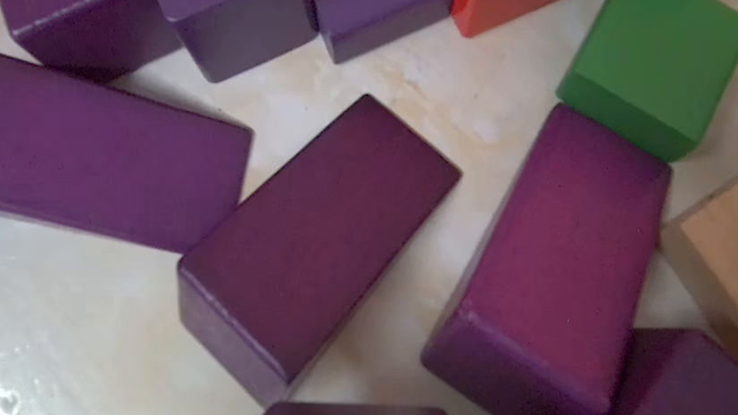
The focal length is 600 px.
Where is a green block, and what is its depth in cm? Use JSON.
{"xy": [661, 52], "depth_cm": 12.7}
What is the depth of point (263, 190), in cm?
12.3
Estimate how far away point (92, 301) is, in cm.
13.3
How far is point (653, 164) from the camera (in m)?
0.132
